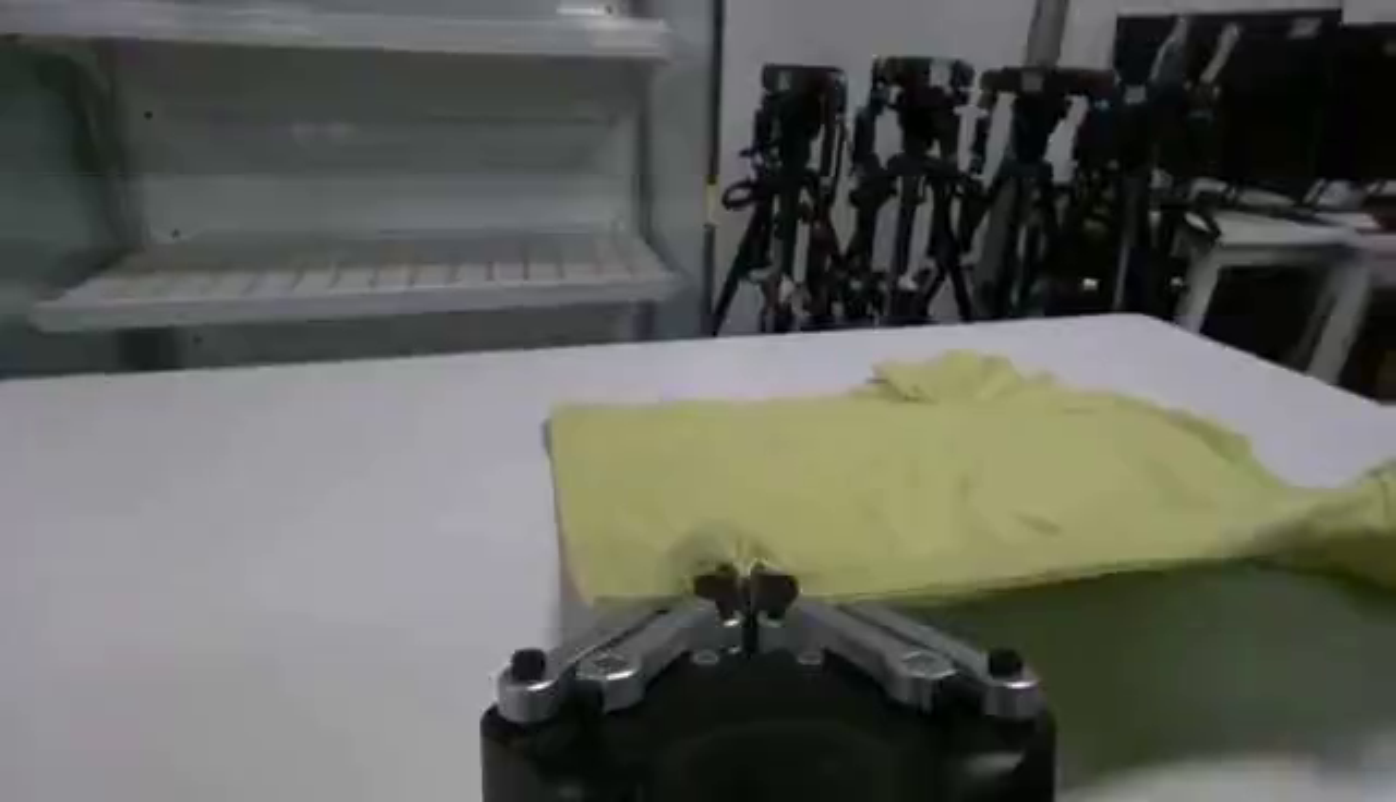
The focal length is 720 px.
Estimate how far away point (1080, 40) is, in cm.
183.8
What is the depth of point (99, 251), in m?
1.162
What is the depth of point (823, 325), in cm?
129.2
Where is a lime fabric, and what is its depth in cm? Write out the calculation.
Location: (971, 478)
Opposite edges: (558, 485), (1262, 468)
Span in the image = sqrt((1262 - 558)^2 + (485 - 468)^2) = 704 px
Physical span ≈ 50.8 cm
Depth = focal length * physical span / span in the image = 720 * 50.8 / 704 = 52.0 cm
